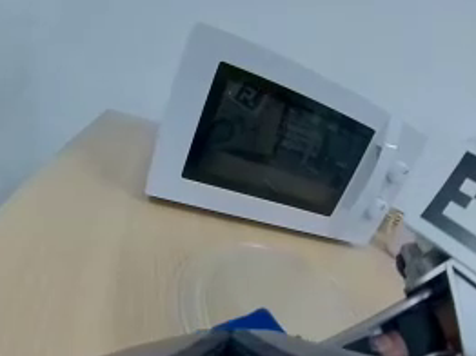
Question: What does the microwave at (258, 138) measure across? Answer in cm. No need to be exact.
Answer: 24

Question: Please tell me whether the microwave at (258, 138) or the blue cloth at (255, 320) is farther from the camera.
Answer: microwave

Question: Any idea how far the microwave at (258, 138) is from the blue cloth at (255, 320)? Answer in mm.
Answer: 263

